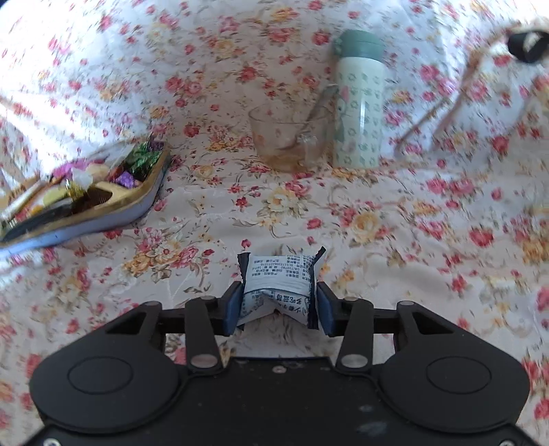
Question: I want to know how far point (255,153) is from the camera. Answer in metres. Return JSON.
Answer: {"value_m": 0.380}

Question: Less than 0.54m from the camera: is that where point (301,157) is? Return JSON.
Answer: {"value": true}

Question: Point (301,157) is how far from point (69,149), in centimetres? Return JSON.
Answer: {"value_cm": 42.3}

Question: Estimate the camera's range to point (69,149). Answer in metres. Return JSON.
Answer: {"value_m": 0.337}

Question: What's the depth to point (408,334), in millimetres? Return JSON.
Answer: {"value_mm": 64}

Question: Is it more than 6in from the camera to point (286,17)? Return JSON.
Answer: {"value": true}

